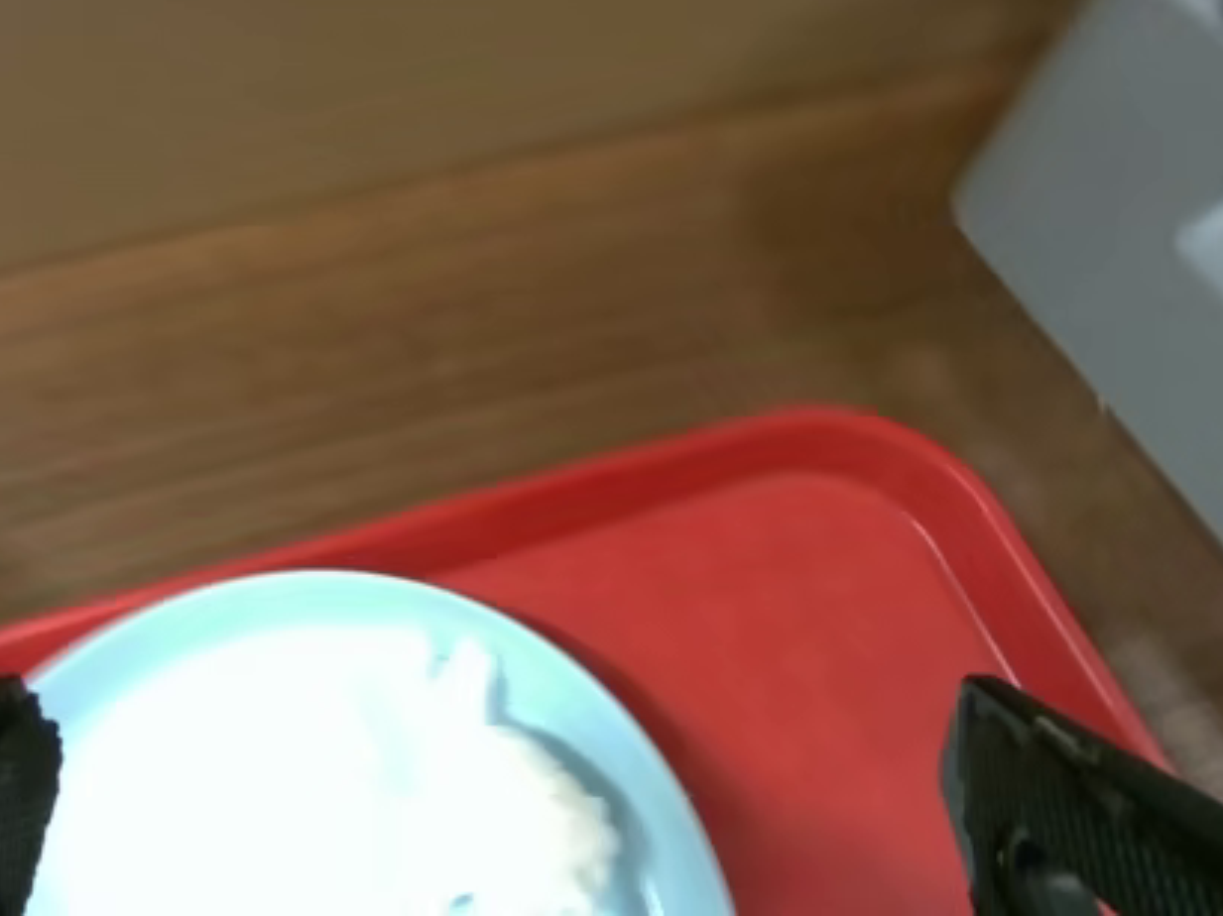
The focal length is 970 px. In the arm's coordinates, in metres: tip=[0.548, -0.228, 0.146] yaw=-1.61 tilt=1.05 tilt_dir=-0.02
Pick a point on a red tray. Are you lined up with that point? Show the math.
Red tray: pixel (772, 563)
Going straight down, the gripper lands at: (499, 887)
Error right in the image ≈ 0.073 m
Error up in the image ≈ 0.082 m
Image right, in the arm's axes = (cos(yaw), sin(yaw)) = (cos(-1.61), sin(-1.61)) = (-0.039, -0.999)
Image up, in the arm's axes = (-sin(yaw), cos(yaw)) = (0.999, -0.039)
Move = error right × image right + error up × image up = 0.073 × (-0.039, -0.999) + 0.082 × (0.999, -0.039) = (0.079, -0.076) m
Target = tip + move = (0.548, -0.228) + (0.079, -0.076) = (0.627, -0.304) m
Length of the move = √(0.079² + (-0.076)²) = 0.110 m
Lined up (within 0.02 m)? 0.110 ≥ 0.02, so no
